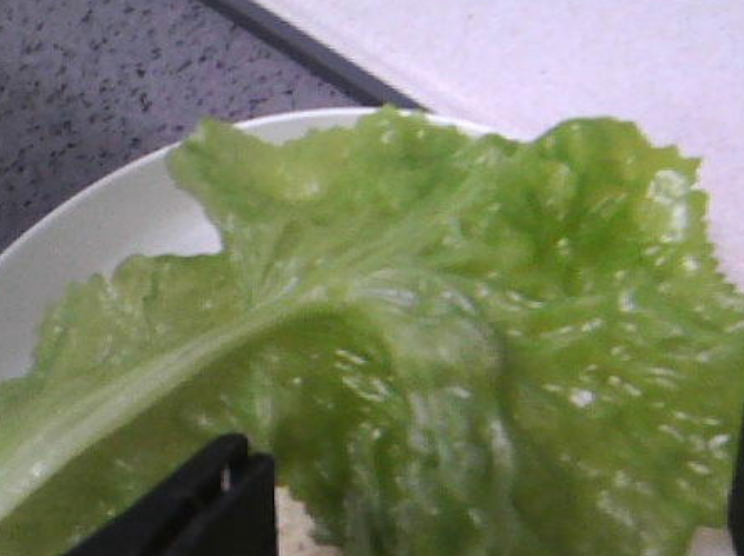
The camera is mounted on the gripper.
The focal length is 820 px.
If this photo were printed on thin paper, held up to a light and viewed from the back, on which side would the lettuce be: left or right?
left

After exchanging the two side halves of this picture, would the right half contain the lettuce?
no

